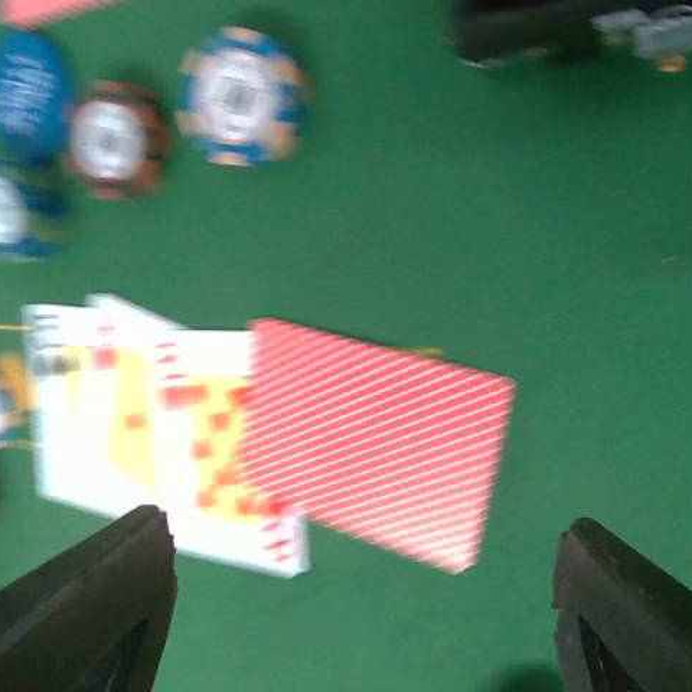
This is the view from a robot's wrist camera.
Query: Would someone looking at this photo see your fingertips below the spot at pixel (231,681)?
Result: No.
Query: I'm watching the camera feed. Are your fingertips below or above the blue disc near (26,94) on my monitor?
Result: Below.
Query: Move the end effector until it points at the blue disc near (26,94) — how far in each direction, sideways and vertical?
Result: 5.4 inches left, 2.6 inches up.
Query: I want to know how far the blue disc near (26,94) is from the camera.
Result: 8.7 inches.
